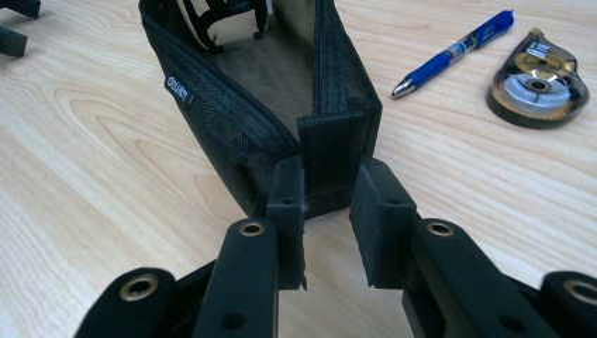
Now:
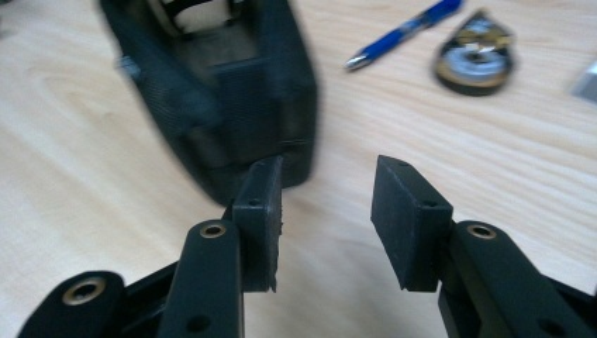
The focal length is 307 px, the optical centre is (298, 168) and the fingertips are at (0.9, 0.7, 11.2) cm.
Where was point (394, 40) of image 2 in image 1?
[444, 64]
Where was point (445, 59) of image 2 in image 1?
[503, 87]
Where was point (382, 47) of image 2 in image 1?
[430, 71]
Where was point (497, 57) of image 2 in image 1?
[564, 86]
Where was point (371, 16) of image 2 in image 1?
[410, 36]
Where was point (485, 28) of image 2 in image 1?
[545, 53]
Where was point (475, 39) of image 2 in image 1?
[535, 66]
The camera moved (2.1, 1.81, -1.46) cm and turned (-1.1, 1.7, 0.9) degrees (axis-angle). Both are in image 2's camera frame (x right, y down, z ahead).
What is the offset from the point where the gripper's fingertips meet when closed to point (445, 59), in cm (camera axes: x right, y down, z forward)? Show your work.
Match in image 1: (503, 87)
Lens distortion: small
Without the rotation = (503, 87) rotated by (1.1, -1.7, -0.9) degrees = (490, 79)
Parallax in x = 490 − 445 = 45 px
Pixels from centre = 490 − 298 = 192 px
Depth = (focal length × move right − pixels from centre × move ahead) ÷ parallax = (307 × 2.1 − 192 × (-1.46)) ÷ 45 = (644.7 − (-280.32)) ÷ 45 = 925.02 ÷ 45 = 20.6 cm
Right of the camera ≈ 10.0 cm
Down from the camera ≈ -7.4 cm
From the fingertips = (right, down, depth) − fingertips = (10.0, -7.4, 20.6) − (0.9, 0.7, 11.2) = (9.1, -8.1, 9.4) cm
Between the fingers? no
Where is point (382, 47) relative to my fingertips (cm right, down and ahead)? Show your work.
Match in image 1: (430, 71)
Lens distortion: small
Without the rotation = (430, 71) rotated by (1.1, -1.7, -0.9) degrees = (419, 64)
Parallax in x = 419 − 382 = 37 px
Pixels from centre = 419 − 298 = 121 px
Depth = (focal length × move right − pixels from centre × move ahead) ÷ parallax = (307 × 2.1 − 121 × (-1.46)) ÷ 37 = (644.7 − (-176.66)) ÷ 37 = 821.36 ÷ 37 = 22.2 cm
Right of the camera = (x − centre x) × depth ÷ focal length = (382 − 298) × 22.2 ÷ 307 = 6.1 cm
Down from the camera = (y − centre y) × depth ÷ focal length = (47 − 168) × 22.2 ÷ 307 = -8.7 cm
From the fingertips = (right, down, depth) − fingertips = (6.1, -8.7, 22.2) − (0.9, 0.7, 11.2) = (5.2, -9.4, 11.0) cm
Between the fingers? no
